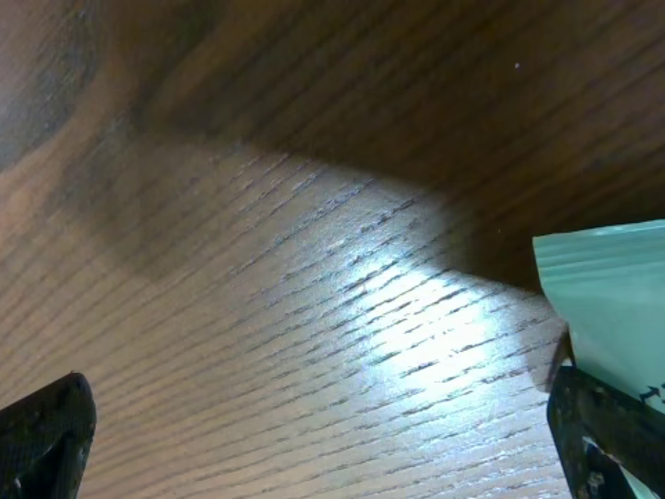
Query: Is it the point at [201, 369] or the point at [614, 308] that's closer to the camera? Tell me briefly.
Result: That's the point at [614, 308].
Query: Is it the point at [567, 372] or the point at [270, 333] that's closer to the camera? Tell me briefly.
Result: That's the point at [567, 372].
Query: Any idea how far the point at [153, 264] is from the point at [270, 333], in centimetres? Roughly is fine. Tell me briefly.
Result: Just about 3 centimetres.
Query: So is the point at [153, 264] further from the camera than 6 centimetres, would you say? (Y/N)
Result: Y.
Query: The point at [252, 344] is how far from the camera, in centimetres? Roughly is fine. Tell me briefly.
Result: About 12 centimetres.
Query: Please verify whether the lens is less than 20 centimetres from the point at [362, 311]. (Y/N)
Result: Y.
